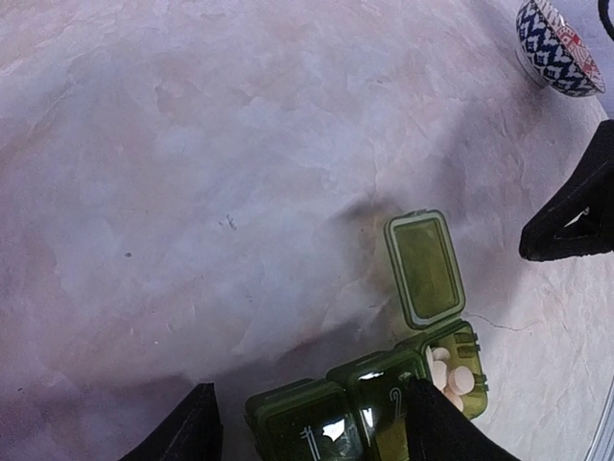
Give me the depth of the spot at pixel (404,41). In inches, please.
7.2 inches
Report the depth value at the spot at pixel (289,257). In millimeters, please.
120 millimeters
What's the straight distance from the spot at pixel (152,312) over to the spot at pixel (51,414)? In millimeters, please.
52 millimeters
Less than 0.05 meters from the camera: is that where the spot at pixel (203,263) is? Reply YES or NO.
NO
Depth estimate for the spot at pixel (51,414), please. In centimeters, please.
7.6 centimeters
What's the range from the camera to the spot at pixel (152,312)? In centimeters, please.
9.8 centimeters
